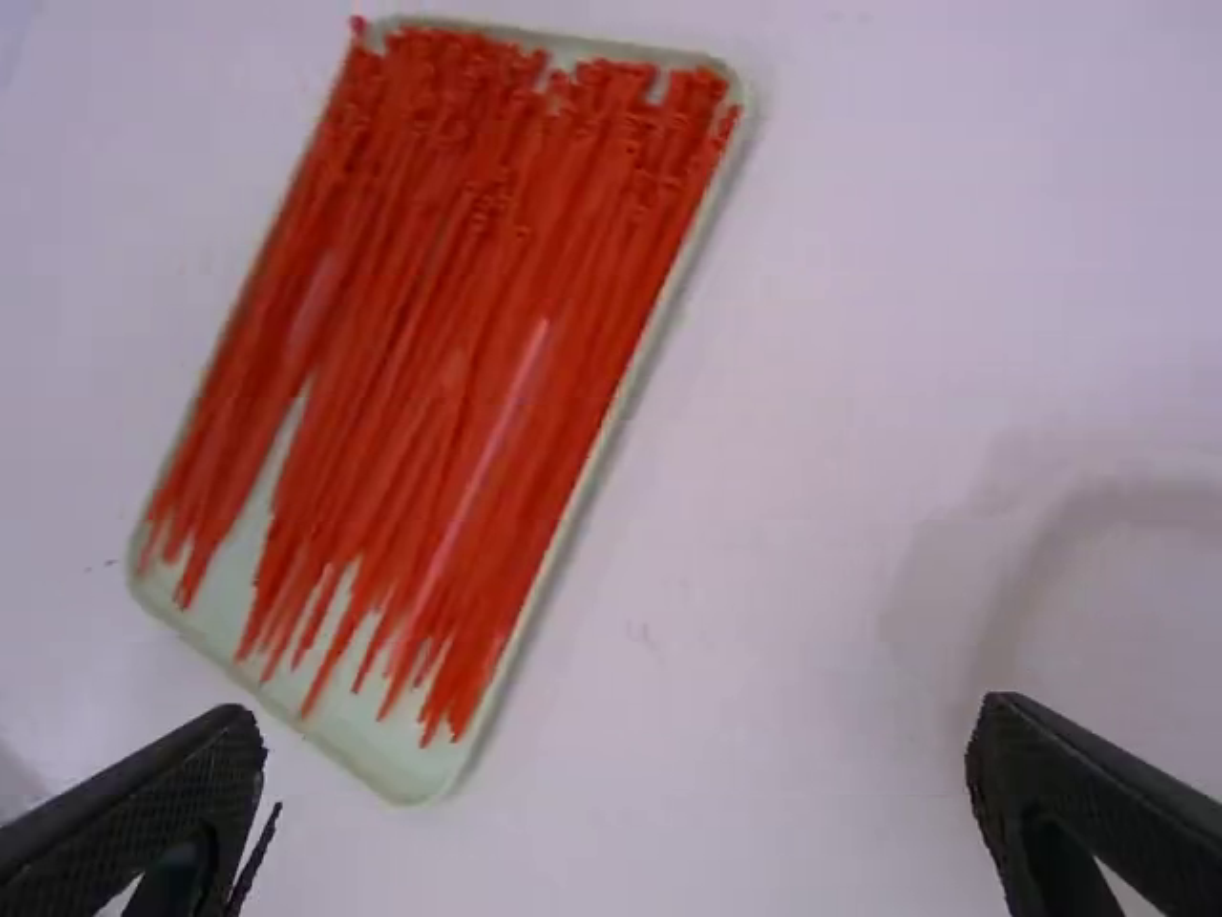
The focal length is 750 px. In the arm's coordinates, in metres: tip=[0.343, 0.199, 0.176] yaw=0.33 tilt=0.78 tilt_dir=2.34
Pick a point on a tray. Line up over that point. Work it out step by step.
Tray: pixel (413, 765)
Going straight down, the gripper lands at: (839, 677)
Error right in the picture: about -0.194 m
Error up in the picture: about -0.040 m
Picture right, in the arm's axes = (cos(yaw), sin(yaw)) = (cos(0.33), sin(0.33)) = (0.946, 0.324)
Picture up, in the arm's axes = (-sin(yaw), cos(yaw)) = (-0.324, 0.946)
Move = error right * picture right + error up * picture up = -0.194 * (0.946, 0.324) + (-0.040) * (-0.324, 0.946) = (-0.171, -0.101) m
Target = tip + move = (0.343, 0.199) + (-0.171, -0.101) = (0.172, 0.098) m
Distance to move = sqrt((-0.171)^2 + (-0.101)^2) = 0.199 m
Lined up before the move (within 0.02 m)? 0.199 >= 0.02, so no
